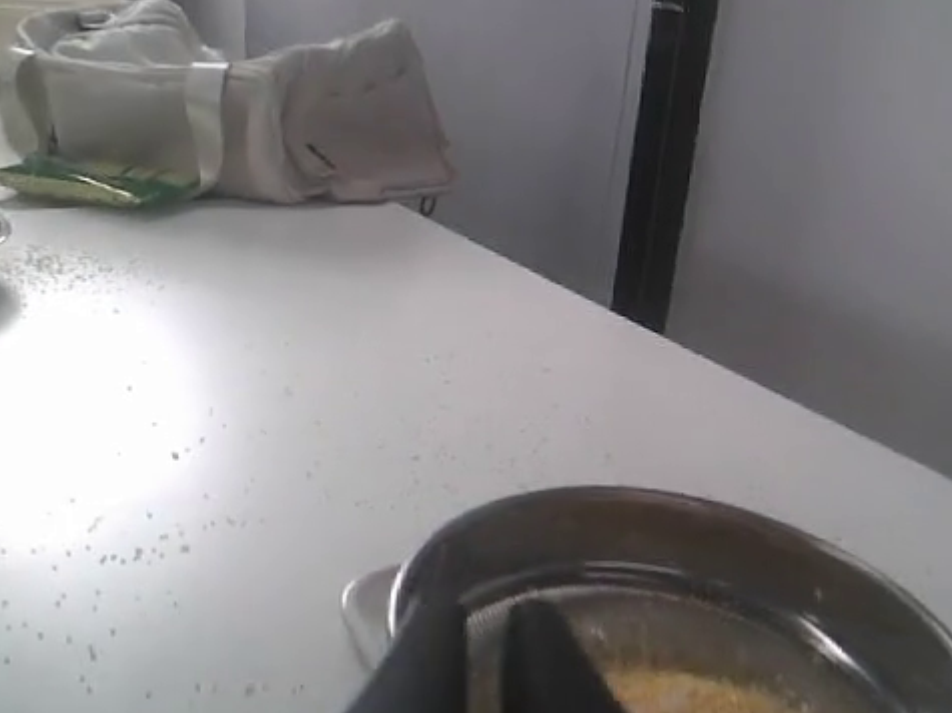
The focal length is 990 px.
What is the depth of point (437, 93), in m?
1.833
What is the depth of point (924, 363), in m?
1.143
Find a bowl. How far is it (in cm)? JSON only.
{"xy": [710, 585], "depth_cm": 47.4}
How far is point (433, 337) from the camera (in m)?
0.780
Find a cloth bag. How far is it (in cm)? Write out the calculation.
Pixel: (121, 85)
Opposite edges: (17, 79), (440, 123)
Size in pixels = sqrt((440 - 17)^2 + (123 - 79)^2) = 425 px
Physical size ≈ 49.5 cm
Distance = focal length * physical size / size in pixels = 990 * 49.5 / 425 = 115.3 cm
